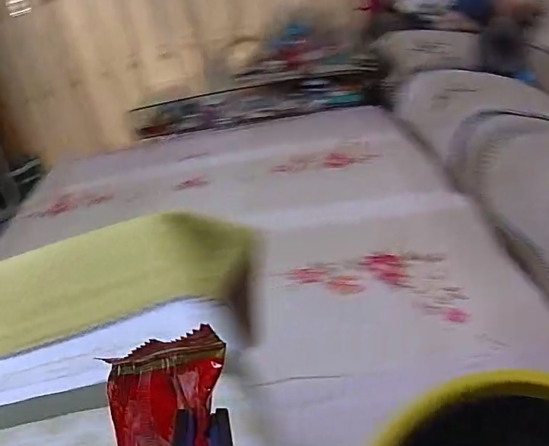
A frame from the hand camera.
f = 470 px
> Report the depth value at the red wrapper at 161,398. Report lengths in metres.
Roughly 0.11 metres.
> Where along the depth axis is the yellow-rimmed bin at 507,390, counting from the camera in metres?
Roughly 0.29 metres.
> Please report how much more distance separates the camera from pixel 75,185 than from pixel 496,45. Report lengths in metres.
Roughly 0.40 metres.
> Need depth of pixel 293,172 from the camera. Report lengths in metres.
Roughly 1.75 metres.
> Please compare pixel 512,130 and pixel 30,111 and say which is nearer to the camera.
Pixel 512,130.
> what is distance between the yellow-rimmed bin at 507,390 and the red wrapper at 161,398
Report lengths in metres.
Roughly 0.27 metres.
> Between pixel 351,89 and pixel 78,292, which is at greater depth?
Pixel 351,89.
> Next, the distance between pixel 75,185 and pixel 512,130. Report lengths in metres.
Roughly 1.87 metres.
